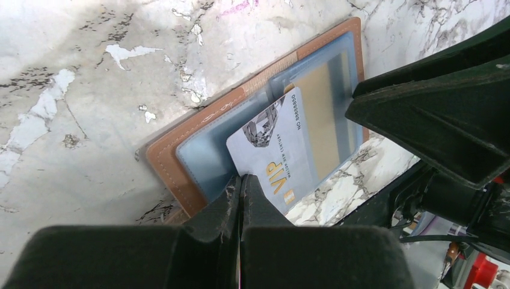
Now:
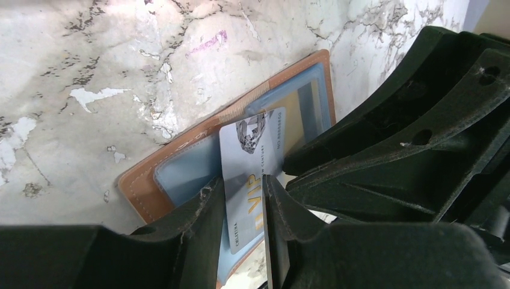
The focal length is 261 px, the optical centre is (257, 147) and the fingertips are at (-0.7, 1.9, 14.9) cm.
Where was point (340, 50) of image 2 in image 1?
[376, 23]
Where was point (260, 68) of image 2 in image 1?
[291, 36]
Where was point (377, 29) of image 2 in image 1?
[419, 1]
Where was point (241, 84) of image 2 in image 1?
[271, 52]
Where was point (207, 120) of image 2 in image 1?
[232, 90]
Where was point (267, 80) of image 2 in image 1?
[295, 50]
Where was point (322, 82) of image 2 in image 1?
[351, 54]
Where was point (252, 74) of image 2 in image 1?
[283, 43]
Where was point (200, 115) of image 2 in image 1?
[229, 81]
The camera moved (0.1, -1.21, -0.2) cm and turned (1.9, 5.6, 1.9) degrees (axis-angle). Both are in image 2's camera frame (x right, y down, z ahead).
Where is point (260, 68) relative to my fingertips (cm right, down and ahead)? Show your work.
Same point in image 1: (291, 36)
Lens distortion: small
Corrected for the turn = (291, 36) rotated by (-1.9, -5.6, -1.9) degrees = (262, 46)
Shift in y = 46 − 68 = -22 px
Pixels from centre = 46 − 147 = -101 px
Depth = (focal length × move down − pixels from centre × move ahead) ÷ shift = (261 × (-1.21) − (-101) × (-0.2)) ÷ (-22) = (-315.81 − 20.2) ÷ (-22) = -336.01 ÷ (-22) = 15.3 cm
Right of the camera = (x − centre x) × depth ÷ focal length = (260 − 257) × 15.3 ÷ 261 = 0.2 cm
Down from the camera = (y − centre y) × depth ÷ focal length = (68 − 147) × 15.3 ÷ 261 = -4.6 cm
Offset = (right, down, depth) − fingertips = (0.2, -4.6, 15.3) − (-0.7, 1.9, 14.9) = (0.9, -6.5, 0.4) cm
Between the fingers? no
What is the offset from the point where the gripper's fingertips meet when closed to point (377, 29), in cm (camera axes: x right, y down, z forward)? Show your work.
Same point in image 1: (419, 1)
Lens distortion: small
Corrected for the turn = (419, 1) rotated by (-1.9, -5.6, -1.9) degrees = (379, 15)
Shift in y = 15 − 29 = -14 px
Pixels from centre = 15 − 147 = -132 px
Depth = (focal length × move down − pixels from centre × move ahead) ÷ shift = (261 × (-1.21) − (-132) × (-0.2)) ÷ (-14) = (-315.81 − 26.4) ÷ (-14) = -342.21 ÷ (-14) = 24.4 cm
Right of the camera ≈ 11.4 cm
Down from the camera ≈ -11.2 cm
Offset = (right, down, depth) − fingertips = (11.4, -11.2, 24.4) − (-0.7, 1.9, 14.9) = (12.1, -13.1, 9.5) cm
Between the fingers? no
